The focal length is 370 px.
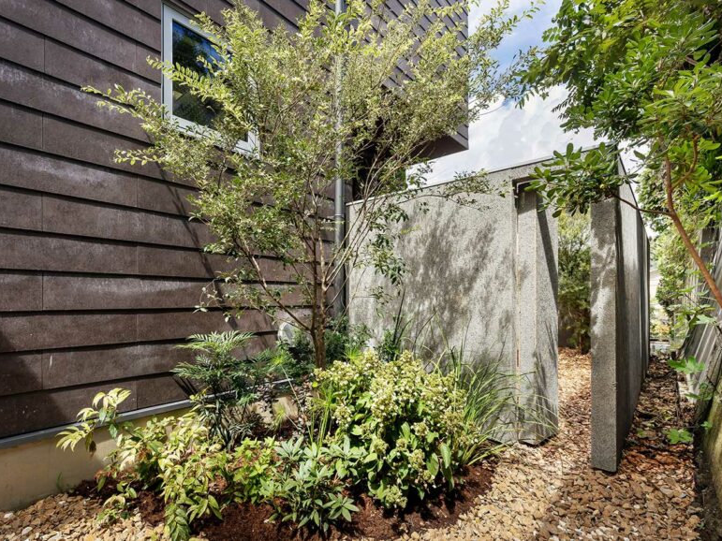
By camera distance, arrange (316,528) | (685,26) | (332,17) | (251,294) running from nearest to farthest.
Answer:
1. (685,26)
2. (316,528)
3. (332,17)
4. (251,294)

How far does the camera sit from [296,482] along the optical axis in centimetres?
194

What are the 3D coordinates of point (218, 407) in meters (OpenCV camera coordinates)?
(-1.01, 0.98, 2.64)

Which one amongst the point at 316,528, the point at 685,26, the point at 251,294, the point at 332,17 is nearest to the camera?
the point at 685,26

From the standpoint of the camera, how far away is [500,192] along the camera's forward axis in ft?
9.92

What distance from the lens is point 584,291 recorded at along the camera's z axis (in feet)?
19.4

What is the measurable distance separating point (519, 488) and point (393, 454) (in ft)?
3.12

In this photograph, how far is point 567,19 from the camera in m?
2.43

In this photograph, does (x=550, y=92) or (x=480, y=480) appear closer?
(x=480, y=480)

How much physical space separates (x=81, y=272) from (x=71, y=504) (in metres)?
1.41

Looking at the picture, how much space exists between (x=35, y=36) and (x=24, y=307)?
1683 mm

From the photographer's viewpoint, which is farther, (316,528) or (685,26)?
(316,528)

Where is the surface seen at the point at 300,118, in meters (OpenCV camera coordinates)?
(-0.45, -1.12, 2.74)

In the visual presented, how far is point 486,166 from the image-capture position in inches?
126

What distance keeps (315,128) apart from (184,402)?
7.50 ft

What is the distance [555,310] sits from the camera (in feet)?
10.5

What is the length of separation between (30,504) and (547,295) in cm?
385

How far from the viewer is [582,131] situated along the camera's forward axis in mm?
2813

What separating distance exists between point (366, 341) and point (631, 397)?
94.5 inches

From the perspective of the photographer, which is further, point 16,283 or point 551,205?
point 551,205

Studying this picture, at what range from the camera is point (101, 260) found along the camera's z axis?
254 centimetres

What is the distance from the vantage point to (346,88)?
2711 mm

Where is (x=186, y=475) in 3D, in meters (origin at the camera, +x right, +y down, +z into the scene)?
(-0.90, 1.06, 1.92)
